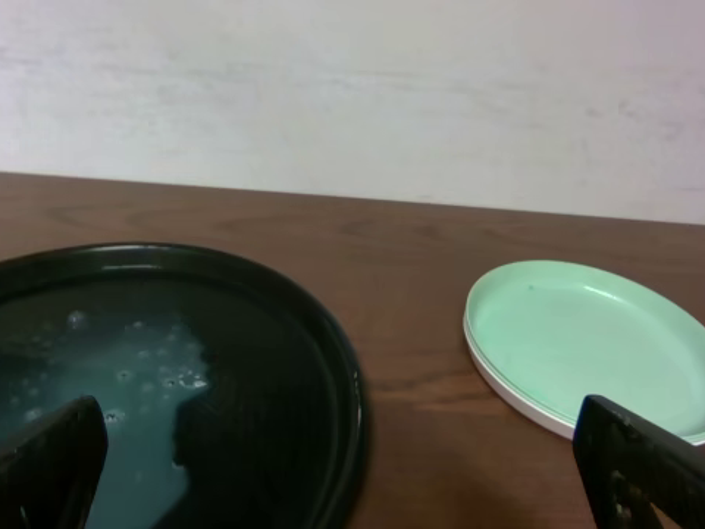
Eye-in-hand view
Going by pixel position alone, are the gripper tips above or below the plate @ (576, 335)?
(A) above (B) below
B
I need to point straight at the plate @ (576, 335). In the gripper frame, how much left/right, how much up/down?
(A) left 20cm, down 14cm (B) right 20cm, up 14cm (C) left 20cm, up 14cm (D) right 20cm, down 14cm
D
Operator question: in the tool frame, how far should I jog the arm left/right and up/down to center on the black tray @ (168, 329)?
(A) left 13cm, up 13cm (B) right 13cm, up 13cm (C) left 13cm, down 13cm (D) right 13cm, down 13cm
C
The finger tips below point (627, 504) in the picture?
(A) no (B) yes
A
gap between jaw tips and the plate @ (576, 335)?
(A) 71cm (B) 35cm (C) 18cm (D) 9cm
B
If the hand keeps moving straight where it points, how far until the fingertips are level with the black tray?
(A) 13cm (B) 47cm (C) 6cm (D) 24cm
D
